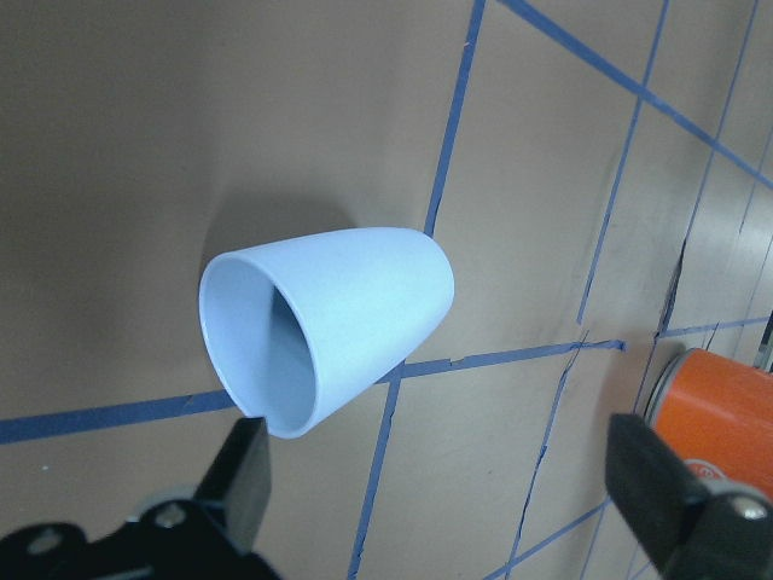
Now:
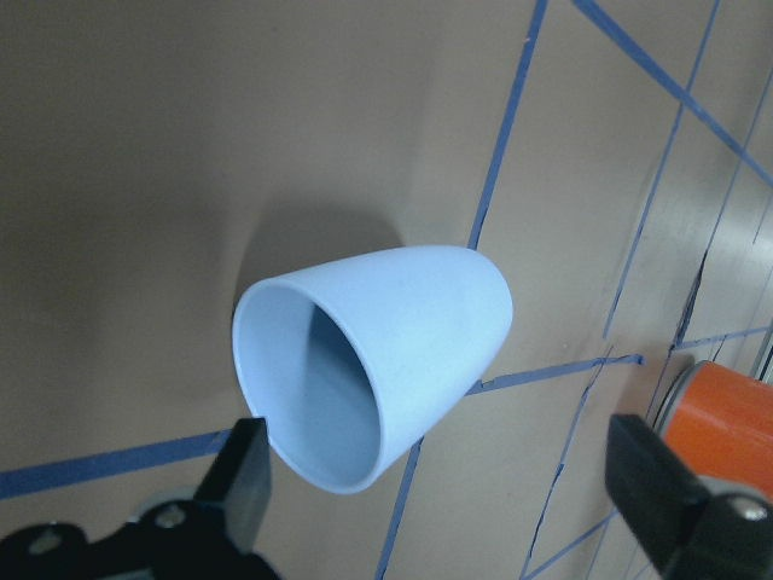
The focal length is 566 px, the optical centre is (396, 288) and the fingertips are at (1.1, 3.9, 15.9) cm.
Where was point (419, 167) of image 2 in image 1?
[370, 157]
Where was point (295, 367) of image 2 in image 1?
[258, 336]
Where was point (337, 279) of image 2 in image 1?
[287, 255]
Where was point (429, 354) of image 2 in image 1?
[370, 319]
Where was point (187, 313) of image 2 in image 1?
[157, 285]
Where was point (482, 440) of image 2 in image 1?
[456, 417]
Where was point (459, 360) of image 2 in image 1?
[397, 329]
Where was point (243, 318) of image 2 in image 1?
[206, 289]
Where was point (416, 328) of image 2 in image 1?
[356, 296]
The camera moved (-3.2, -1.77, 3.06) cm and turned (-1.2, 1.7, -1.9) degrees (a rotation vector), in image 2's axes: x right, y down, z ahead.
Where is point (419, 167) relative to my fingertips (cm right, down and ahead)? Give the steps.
Match in image 1: (370, 157)
Lens distortion: small
Corrected for the turn = (370, 157) rotated by (1.2, -1.7, 1.9) degrees = (358, 143)
Shift in x = 358 − 419 = -61 px
Pixels from centre = 358 − 396 = -38 px
Depth = (focal length × move right − pixels from centre × move ahead) ÷ shift = (566 × (-3.2) − (-38) × 3.06) ÷ (-61) = (-1811.2 − (-116.28)) ÷ (-61) = -1694.92 ÷ (-61) = 27.8 cm
Right of the camera = (x − centre x) × depth ÷ focal length = (419 − 396) × 27.8 ÷ 566 = 1.1 cm
Down from the camera = (y − centre y) × depth ÷ focal length = (167 − 288) × 27.8 ÷ 566 = -5.9 cm
Offset = (right, down, depth) − fingertips = (1.1, -5.9, 27.8) − (1.1, 3.9, 15.9) = (0.0, -9.8, 11.9) cm
If I closed now, would that point be between the fingertips? no
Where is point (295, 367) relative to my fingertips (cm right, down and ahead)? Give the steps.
Match in image 1: (258, 336)
Lens distortion: small
Corrected for the turn = (258, 336) rotated by (1.2, -1.7, 1.9) degrees = (239, 320)
Shift in x = 239 − 295 = -56 px
Pixels from centre = 239 − 396 = -157 px
Depth = (focal length × move right − pixels from centre × move ahead) ÷ shift = (566 × (-3.2) − (-157) × 3.06) ÷ (-56) = (-1811.2 − (-480.42)) ÷ (-56) = -1330.78 ÷ (-56) = 23.8 cm
Right of the camera = (x − centre x) × depth ÷ focal length = (295 − 396) × 23.8 ÷ 566 = -4.2 cm
Down from the camera = (y − centre y) × depth ÷ focal length = (367 − 288) × 23.8 ÷ 566 = 3.3 cm
Offset = (right, down, depth) − fingertips = (-4.2, 3.3, 23.8) − (1.1, 3.9, 15.9) = (-5.3, -0.6, 7.9) cm
If I closed now, would that point be between the fingertips? no
